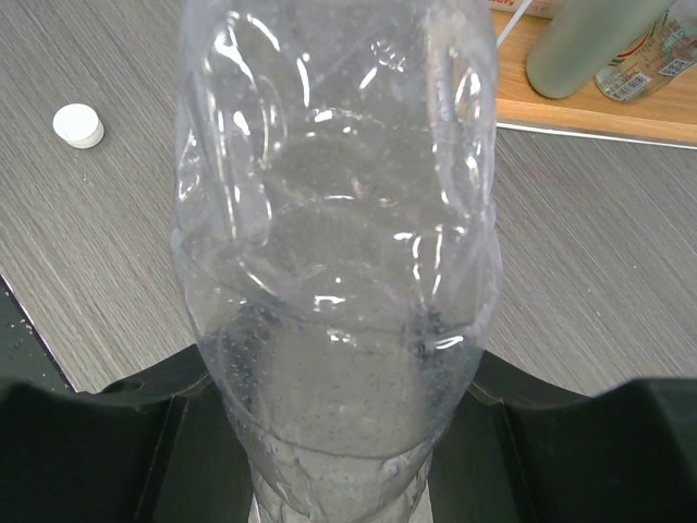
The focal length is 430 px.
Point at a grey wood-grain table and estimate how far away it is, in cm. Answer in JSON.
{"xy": [610, 251], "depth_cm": 39.3}
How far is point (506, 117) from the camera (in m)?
0.394
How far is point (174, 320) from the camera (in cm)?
31.1
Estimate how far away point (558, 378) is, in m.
0.355
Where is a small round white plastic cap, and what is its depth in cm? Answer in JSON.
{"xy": [78, 124], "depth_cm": 31.6}
